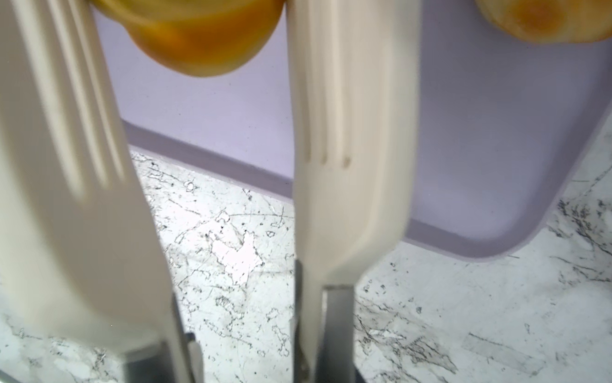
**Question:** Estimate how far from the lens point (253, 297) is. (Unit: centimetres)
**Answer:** Somewhere near 20.9 cm.

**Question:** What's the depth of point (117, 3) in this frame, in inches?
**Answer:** Estimated at 2.2 in.

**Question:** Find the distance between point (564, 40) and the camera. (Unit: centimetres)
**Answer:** About 15.9 cm from the camera.

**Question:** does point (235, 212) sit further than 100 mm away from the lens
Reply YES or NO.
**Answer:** YES

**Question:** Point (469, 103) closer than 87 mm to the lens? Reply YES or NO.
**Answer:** NO

